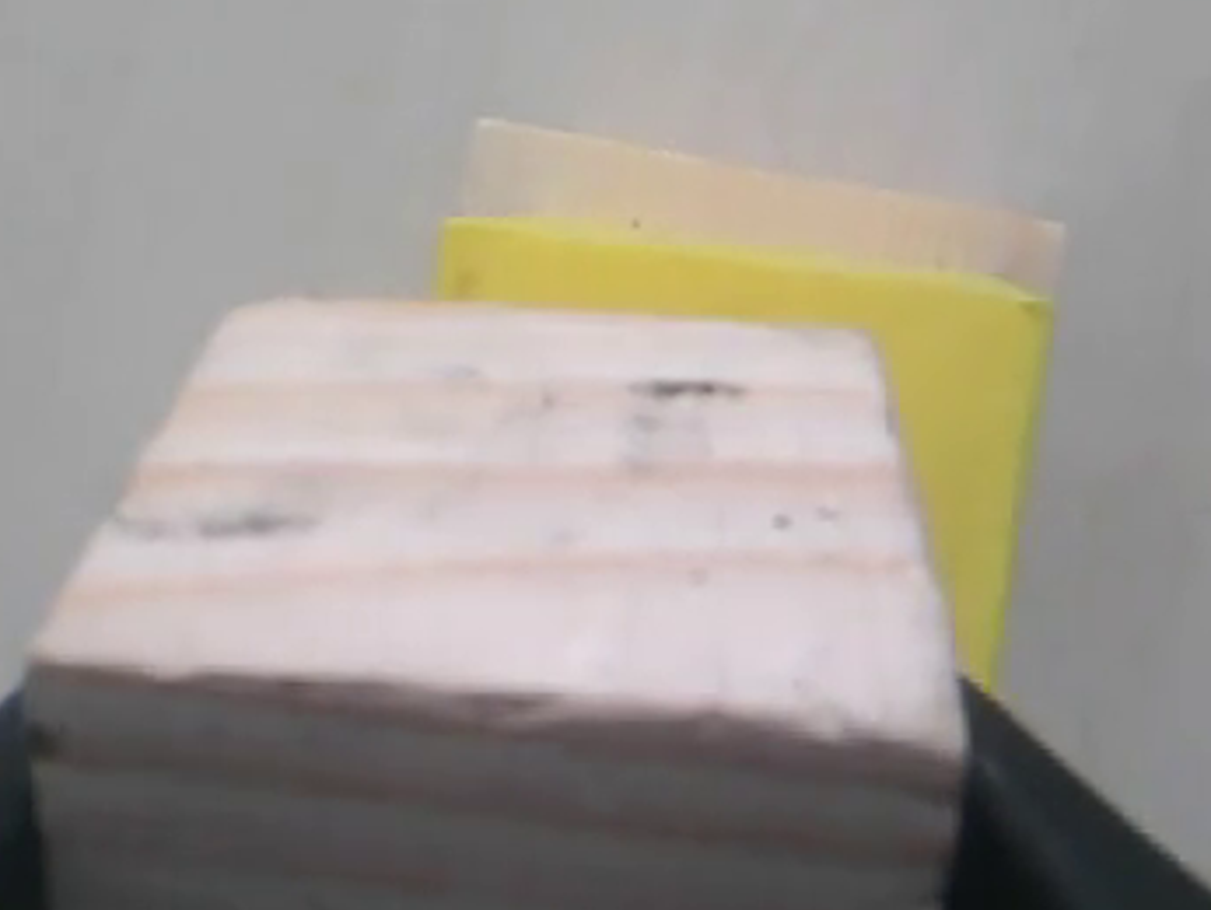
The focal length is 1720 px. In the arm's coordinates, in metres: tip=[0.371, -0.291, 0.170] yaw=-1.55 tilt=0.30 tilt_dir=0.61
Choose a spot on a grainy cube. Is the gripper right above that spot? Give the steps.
Grainy cube: pixel (509, 768)
Spot straight below the gripper: (525, 794)
Offset right in the image ≈ 0.005 m
Offset up in the image ≈ 0.015 m
Image right, in the arm's axes = (cos(yaw), sin(yaw)) = (cos(-1.55), sin(-1.55)) = (0.021, -1.000)
Image up, in the arm's axes = (-sin(yaw), cos(yaw)) = (1.000, 0.021)
Move = offset right × image right + offset up × image up = 0.005 × (0.021, -1.000) + 0.015 × (1.000, 0.021) = (0.015, -0.005) m
Goal = tip + move = (0.371, -0.291) + (0.015, -0.005) = (0.386, -0.296) m
Length of the move = √(0.015² + (-0.005)²) = 0.016 m
Lined up (within 0.02 m)? 0.016 < 0.02, so yes
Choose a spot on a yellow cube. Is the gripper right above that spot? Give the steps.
Yellow cube: pixel (946, 397)
Spot straight below the gripper: (525, 794)
Offset right in the image ≈ 0.032 m
Offset up in the image ≈ 0.021 m
Image right, in the arm's axes = (cos(yaw), sin(yaw)) = (cos(-1.55), sin(-1.55)) = (0.021, -1.000)
Image up, in the arm's axes = (-sin(yaw), cos(yaw)) = (1.000, 0.021)
Move = offset right × image right + offset up × image up = 0.032 × (0.021, -1.000) + 0.021 × (1.000, 0.021) = (0.022, -0.032) m
Goal = tip + move = (0.371, -0.291) + (0.022, -0.032) = (0.393, -0.323) m
Length of the move = √(0.022² + (-0.032)²) = 0.039 m
Lined up (within 0.02 m)? 0.039 ≥ 0.02, so no
